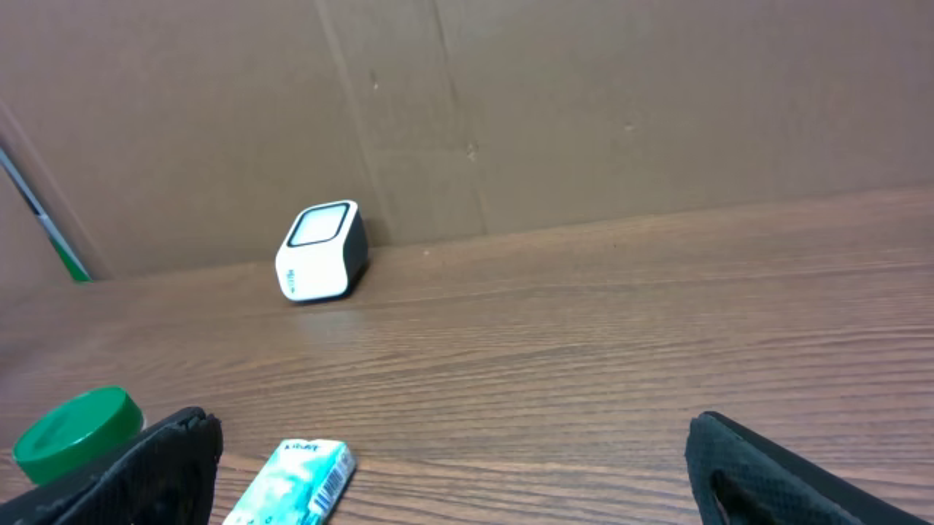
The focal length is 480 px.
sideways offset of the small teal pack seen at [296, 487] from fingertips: 10 centimeters to the left
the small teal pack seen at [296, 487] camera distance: 29 centimeters
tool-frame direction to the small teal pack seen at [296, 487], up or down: down
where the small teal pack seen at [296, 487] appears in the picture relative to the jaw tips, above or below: below
